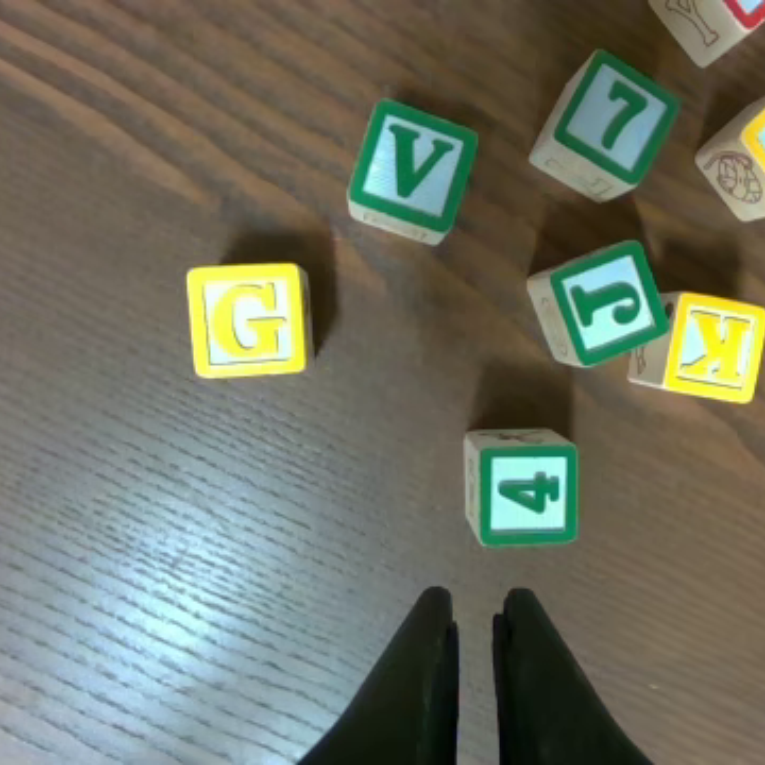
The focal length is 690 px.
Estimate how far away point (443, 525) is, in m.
0.23
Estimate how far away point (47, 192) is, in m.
0.21
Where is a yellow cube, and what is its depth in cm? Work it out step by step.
Pixel: (245, 298)
Edges: (191, 323), (308, 316)
Apparent span = sqrt((308 - 191)^2 + (323 - 316)^2) = 117 px
Actual span ≈ 3.1 cm
Depth = focal length * actual span / apparent span = 690 * 3.1 / 117 = 18.3 cm
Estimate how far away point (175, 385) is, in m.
0.22
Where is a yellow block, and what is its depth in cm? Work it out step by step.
Pixel: (717, 326)
Edges: (707, 395), (725, 299)
Apparent span = sqrt((725 - 707)^2 + (395 - 299)^2) = 98 px
Actual span ≈ 3.0 cm
Depth = focal length * actual span / apparent span = 690 * 3.0 / 98 = 21.1 cm
